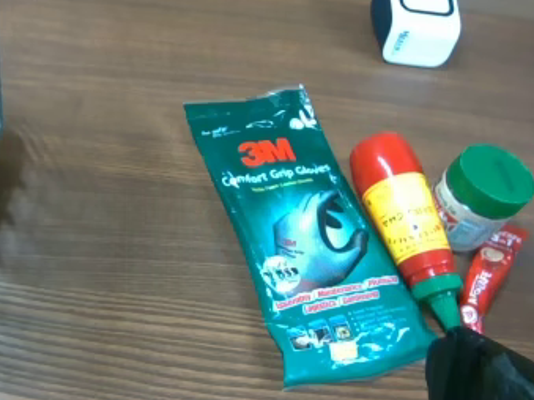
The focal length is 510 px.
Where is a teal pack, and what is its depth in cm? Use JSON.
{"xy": [341, 311], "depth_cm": 39.9}
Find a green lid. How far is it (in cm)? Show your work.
Position in the image: (490, 180)
Opposite edges: (462, 153), (519, 210)
Span in pixels = sqrt((519 - 462)^2 + (210 - 153)^2) = 81 px
True span ≈ 6.3 cm
Distance = focal length * true span / span in pixels = 510 * 6.3 / 81 = 39.7 cm
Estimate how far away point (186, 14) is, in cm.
65.5
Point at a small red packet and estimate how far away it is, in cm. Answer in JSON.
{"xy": [495, 257], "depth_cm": 46.2}
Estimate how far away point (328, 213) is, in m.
0.46
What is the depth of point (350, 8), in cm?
71.5
